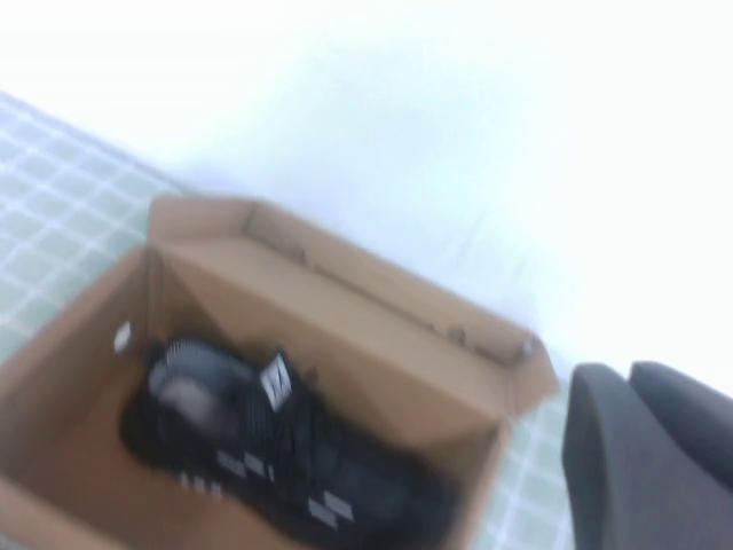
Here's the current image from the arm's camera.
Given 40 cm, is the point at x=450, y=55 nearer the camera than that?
no
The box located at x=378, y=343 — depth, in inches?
22.3 in
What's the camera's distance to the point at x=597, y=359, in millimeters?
689 mm
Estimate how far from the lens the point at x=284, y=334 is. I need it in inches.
22.3 in
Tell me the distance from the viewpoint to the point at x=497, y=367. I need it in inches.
25.8 in
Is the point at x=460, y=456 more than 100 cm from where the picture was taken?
no
